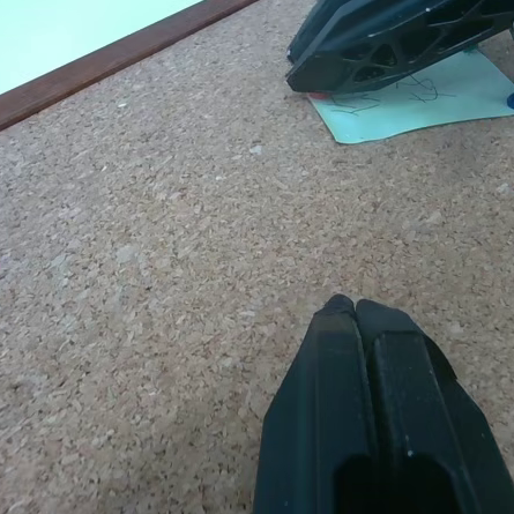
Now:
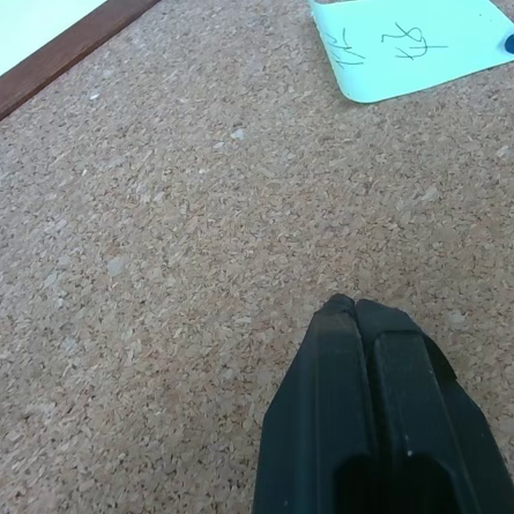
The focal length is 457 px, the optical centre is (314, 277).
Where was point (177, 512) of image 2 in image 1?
[162, 492]
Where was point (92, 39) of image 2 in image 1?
[127, 57]
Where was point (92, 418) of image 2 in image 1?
[84, 393]
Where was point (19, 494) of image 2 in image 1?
out of view
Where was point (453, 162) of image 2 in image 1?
[456, 192]
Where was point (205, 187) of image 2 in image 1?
[220, 192]
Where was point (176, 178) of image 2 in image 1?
[193, 181]
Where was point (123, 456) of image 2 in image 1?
[111, 433]
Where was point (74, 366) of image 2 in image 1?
[72, 342]
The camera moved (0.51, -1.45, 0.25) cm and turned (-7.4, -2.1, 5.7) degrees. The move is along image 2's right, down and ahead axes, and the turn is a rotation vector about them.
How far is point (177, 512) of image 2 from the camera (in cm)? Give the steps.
In image 1: (162, 492)
Lens distortion: small
With the camera's turn undone = (162, 492) rotated by (7.4, 2.1, -5.7) degrees = (205, 434)
Shift in y = 434 − 512 = -78 px
Pixels from centre = 434 − 277 = 157 px
Depth = (focal length × move down − pixels from centre × move ahead) / shift = (457 × (-1.45) − 157 × 0.25) / (-78) = (-662.65 − 39.25) / (-78) = -701.9 / (-78) = 9.0 cm
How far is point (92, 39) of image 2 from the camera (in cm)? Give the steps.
In image 1: (127, 57)
Lens distortion: small
With the camera's turn undone = (127, 57) rotated by (7.4, 2.1, -5.7) degrees = (109, 4)
Shift in y = 4 − 39 = -35 px
Pixels from centre = 4 − 277 = -273 px
Depth = (focal length × move down − pixels from centre × move ahead) / shift = (457 × (-1.45) − (-273) × 0.25) / (-35) = (-662.65 − (-68.25)) / (-35) = -594.4 / (-35) = 17.0 cm
